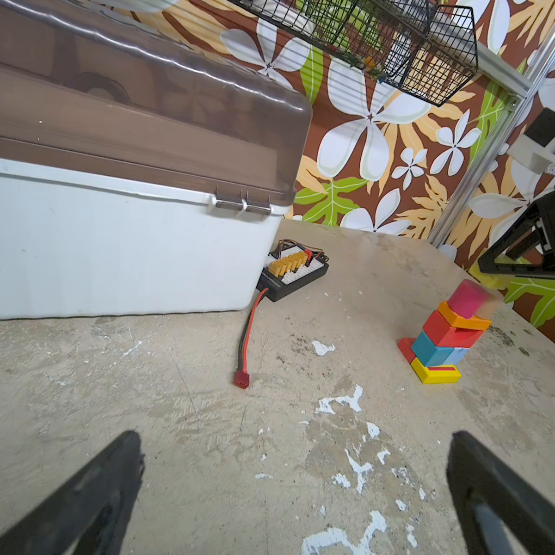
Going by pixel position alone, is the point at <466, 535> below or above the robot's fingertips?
Below.
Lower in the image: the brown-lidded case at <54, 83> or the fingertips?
The fingertips.
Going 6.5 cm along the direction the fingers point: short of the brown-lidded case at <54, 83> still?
Yes.
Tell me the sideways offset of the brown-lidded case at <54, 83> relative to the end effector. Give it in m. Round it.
0.14 m left.
